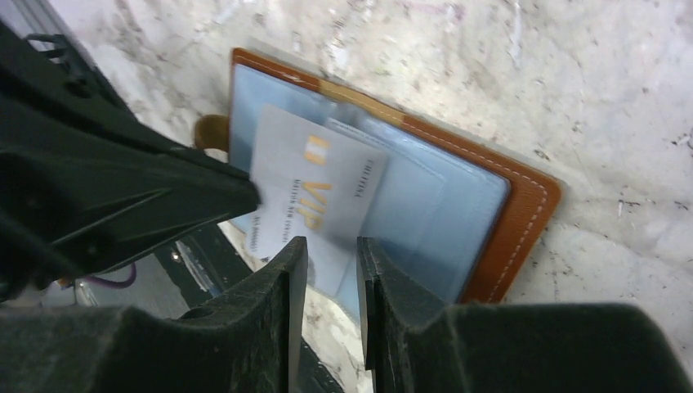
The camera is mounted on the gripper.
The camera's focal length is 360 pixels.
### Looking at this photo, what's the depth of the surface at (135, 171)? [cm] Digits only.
13.5

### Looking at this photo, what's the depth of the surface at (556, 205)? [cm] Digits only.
10.2

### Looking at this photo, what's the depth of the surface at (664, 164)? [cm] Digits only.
8.9

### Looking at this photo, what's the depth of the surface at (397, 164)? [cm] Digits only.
13.1

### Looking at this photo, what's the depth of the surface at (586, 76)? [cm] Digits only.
9.5

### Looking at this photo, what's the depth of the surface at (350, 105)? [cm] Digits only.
14.1

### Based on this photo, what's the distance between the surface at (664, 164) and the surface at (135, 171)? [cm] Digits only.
16.9

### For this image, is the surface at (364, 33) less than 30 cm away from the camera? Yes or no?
Yes

